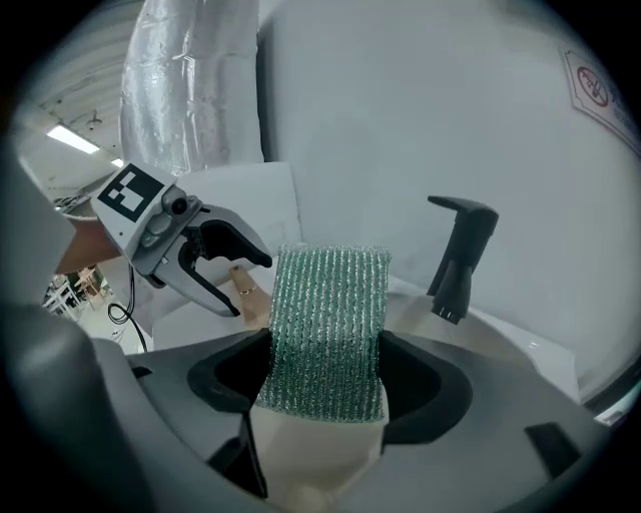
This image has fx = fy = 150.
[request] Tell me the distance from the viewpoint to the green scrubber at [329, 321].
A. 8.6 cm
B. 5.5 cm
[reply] A
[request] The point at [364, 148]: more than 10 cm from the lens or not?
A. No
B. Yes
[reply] B
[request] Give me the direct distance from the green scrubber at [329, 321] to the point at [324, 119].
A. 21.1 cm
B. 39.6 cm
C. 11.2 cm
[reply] B
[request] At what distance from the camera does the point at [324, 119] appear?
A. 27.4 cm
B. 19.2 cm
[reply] A
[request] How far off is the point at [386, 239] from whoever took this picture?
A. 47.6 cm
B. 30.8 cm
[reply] B
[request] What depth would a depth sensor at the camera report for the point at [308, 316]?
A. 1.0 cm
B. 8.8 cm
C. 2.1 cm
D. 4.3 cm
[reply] B
